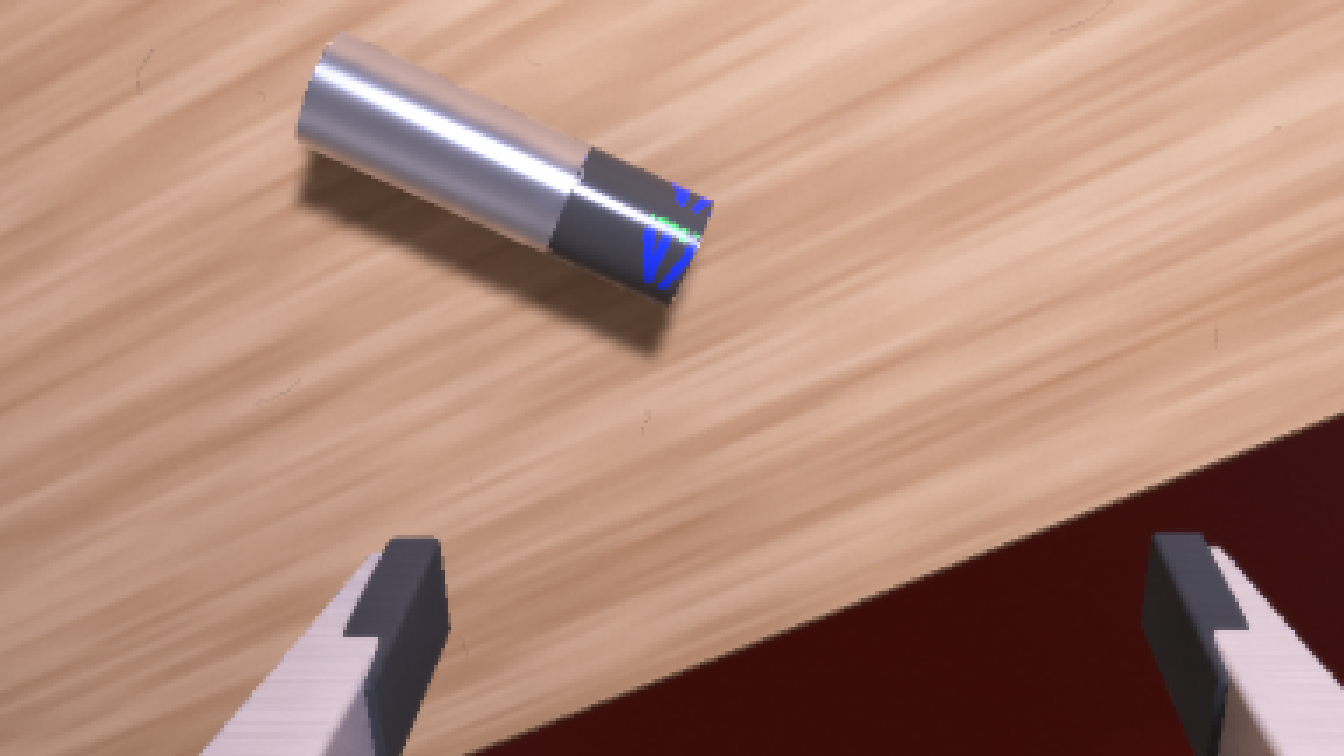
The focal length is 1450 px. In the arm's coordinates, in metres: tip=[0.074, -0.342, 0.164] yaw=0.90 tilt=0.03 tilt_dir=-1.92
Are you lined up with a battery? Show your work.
Battery: at (502, 169)
Spot straight below the gripper: (812, 239)
Gap right in the image ≈ -0.053 m
Gap up in the image ≈ 0.018 m
Image right, in the arm's axes = (cos(yaw), sin(yaw)) = (cos(0.90), sin(0.90)) = (0.622, 0.783)
Image up, in the arm's axes = (-sin(yaw), cos(yaw)) = (-0.783, 0.622)
Move = gap right · image right + gap up · image up = -0.053 · (0.622, 0.783) + 0.018 · (-0.783, 0.622) = (-0.047, -0.030) m
New position = tip + move = (0.074, -0.342) + (-0.047, -0.030) = (0.027, -0.372) m
Distance to move = √((-0.047)² + (-0.030)²) = 0.056 m
Lined up (within 0.02 m)? 0.056 ≥ 0.02, so no
